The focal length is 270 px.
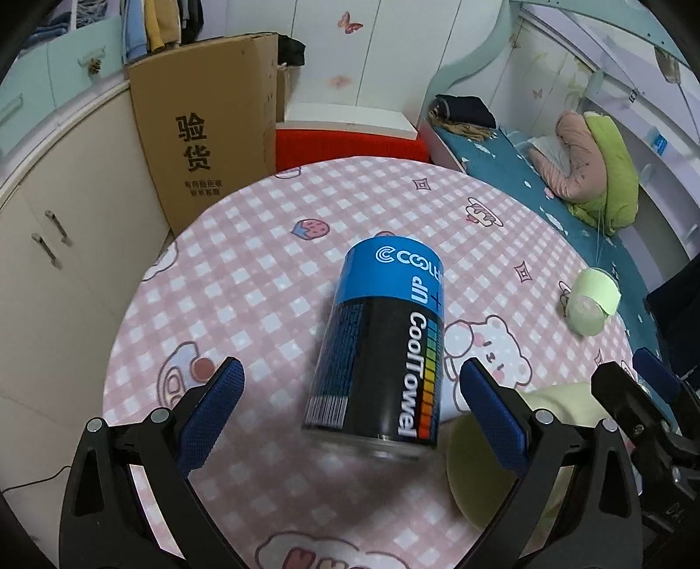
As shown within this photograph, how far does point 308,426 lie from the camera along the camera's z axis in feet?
0.334

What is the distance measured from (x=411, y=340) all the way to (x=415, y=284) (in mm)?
30

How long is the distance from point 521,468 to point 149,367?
207 mm

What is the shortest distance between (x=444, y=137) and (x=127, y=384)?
4.659ft

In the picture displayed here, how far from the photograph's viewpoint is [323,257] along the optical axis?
21.6cm

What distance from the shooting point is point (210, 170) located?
0.781m

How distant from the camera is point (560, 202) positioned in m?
1.002

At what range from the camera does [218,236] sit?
21.4cm

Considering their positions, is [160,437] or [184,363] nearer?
[160,437]

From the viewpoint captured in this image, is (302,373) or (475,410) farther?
(302,373)

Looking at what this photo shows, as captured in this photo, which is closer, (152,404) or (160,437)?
(160,437)

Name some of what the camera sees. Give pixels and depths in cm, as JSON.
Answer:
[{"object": "blue-and-black can", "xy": [381, 346], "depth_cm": 11.1}, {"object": "desk", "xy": [245, 245], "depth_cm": 21.2}]

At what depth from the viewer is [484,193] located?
318mm

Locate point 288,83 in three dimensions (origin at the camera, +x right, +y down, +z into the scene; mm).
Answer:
(-303, -993, 1037)

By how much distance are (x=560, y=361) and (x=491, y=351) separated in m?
0.088

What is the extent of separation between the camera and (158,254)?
3.009ft

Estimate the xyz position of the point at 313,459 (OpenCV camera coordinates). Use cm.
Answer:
(-2.1, 10.0, 13.2)

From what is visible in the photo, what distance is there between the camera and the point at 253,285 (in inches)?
7.57
